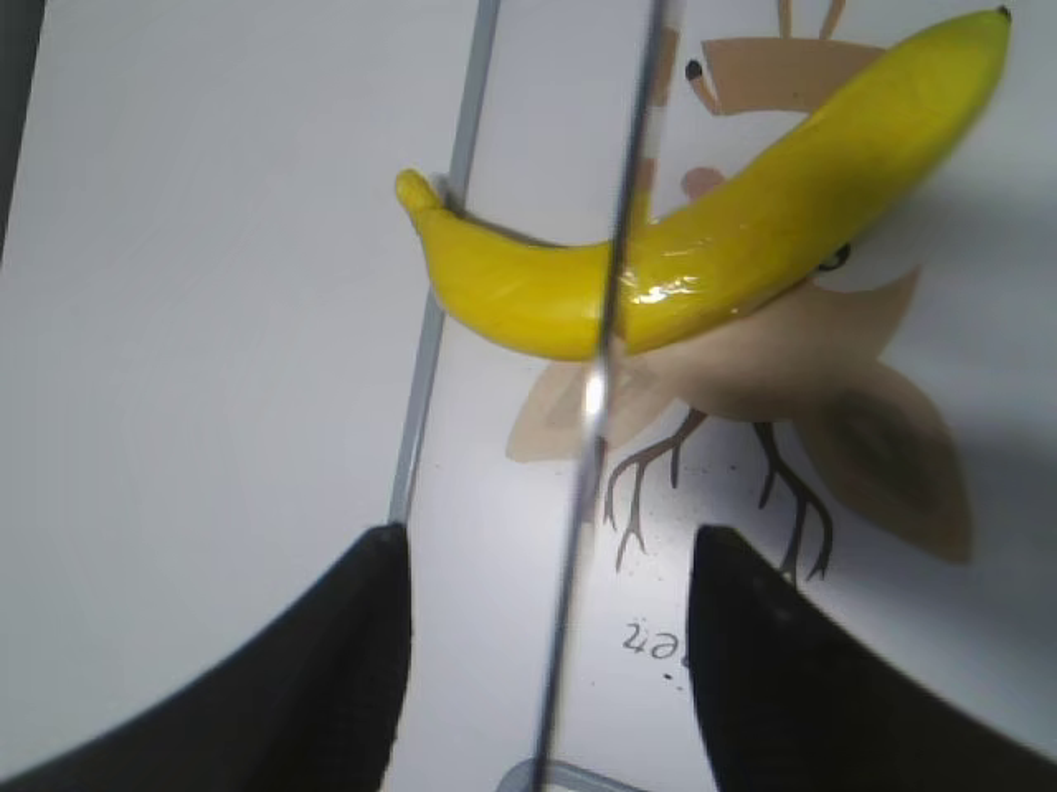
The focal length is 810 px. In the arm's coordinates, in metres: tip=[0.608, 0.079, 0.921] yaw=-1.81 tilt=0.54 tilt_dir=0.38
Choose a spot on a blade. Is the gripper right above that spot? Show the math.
Blade: pixel (600, 380)
Where the gripper would land: (688, 509)
Gap right in the picture: about -0.028 m
Gap up in the picture: about 0.040 m
Picture right, in the arm's axes = (cos(yaw), sin(yaw)) = (cos(-1.81), sin(-1.81)) = (-0.237, -0.972)
Picture up, in the arm's axes = (-sin(yaw), cos(yaw)) = (0.972, -0.237)
Move = gap right * picture right + gap up * picture up = -0.028 * (-0.237, -0.972) + 0.040 * (0.972, -0.237) = (0.046, 0.018) m
Goal = tip + move = (0.608, 0.079) + (0.046, 0.018) = (0.654, 0.097) m
Distance to move = sqrt(0.046^2 + 0.018^2) = 0.049 m
Lined up (within 0.02 m)? 0.049 >= 0.02, so no
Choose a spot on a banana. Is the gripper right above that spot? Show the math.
Banana: pixel (710, 263)
Where the gripper would land: (688, 509)
Gap right in the picture: about 0.011 m
Gap up in the picture: about 0.071 m
Picture right, in the arm's axes = (cos(yaw), sin(yaw)) = (cos(-1.81), sin(-1.81)) = (-0.237, -0.972)
Picture up, in the arm's axes = (-sin(yaw), cos(yaw)) = (0.972, -0.237)
Move = gap right * picture right + gap up * picture up = 0.011 * (-0.237, -0.972) + 0.071 * (0.972, -0.237) = (0.066, -0.028) m
Goal = tip + move = (0.608, 0.079) + (0.066, -0.028) = (0.674, 0.051) m
Distance to move = sqrt(0.066^2 + (-0.028)^2) = 0.072 m
Lined up (within 0.02 m)? 0.072 >= 0.02, so no
